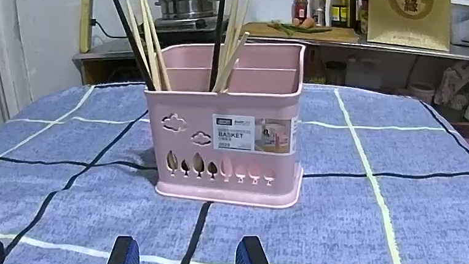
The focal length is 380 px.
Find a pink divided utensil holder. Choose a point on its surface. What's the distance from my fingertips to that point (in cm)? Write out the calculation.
Where the fingertips would meet: at (187, 257), depth ~ 12.9 cm
Pink divided utensil holder: at (243, 164), depth ~ 35.0 cm
Forward = object depth - fingertip depth = 35.0 - 12.9 = 22.1 cm
Right of the fingertips ~ 5.4 cm
Down from the fingertips ~ -2.7 cm
Total distance = sqrt(forward**2 + right**2 + down**2) = sqrt(22.1**2 + 5.4**2 + (-2.7)**2) = 22.9 cm
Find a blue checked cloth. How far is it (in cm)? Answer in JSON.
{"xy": [400, 236], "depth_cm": 28.3}
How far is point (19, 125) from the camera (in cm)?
63.8
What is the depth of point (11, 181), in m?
0.44
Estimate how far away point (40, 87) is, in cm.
134.3
